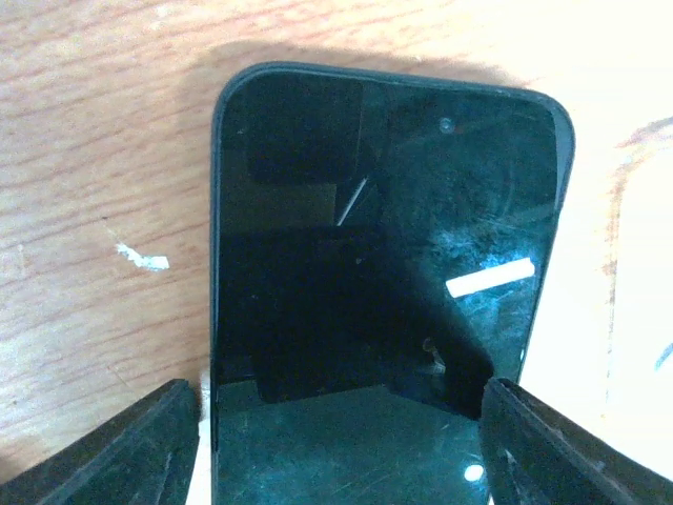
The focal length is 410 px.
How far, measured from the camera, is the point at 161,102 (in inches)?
3.14

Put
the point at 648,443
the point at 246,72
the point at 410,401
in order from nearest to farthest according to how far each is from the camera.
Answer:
the point at 246,72, the point at 410,401, the point at 648,443

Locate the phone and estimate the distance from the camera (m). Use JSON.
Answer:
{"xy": [368, 264], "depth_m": 0.086}

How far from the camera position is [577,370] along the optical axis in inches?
4.35

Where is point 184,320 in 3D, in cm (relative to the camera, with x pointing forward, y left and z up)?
(9.2, 3.3, -1.5)

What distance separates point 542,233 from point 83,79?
9.9 centimetres

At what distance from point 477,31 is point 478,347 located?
0.069m

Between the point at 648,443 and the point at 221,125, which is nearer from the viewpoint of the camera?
the point at 221,125

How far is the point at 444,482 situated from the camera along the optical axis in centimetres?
10.4

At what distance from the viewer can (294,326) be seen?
0.087m

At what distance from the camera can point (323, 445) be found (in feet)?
0.312

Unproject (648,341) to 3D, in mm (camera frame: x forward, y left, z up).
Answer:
(111, -86, -24)

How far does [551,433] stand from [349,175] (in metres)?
0.056

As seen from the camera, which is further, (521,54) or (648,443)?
(648,443)

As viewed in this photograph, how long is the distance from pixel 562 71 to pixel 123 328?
112 mm

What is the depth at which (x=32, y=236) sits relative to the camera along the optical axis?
83 mm

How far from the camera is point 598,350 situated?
110mm

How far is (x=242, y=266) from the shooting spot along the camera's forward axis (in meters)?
0.082
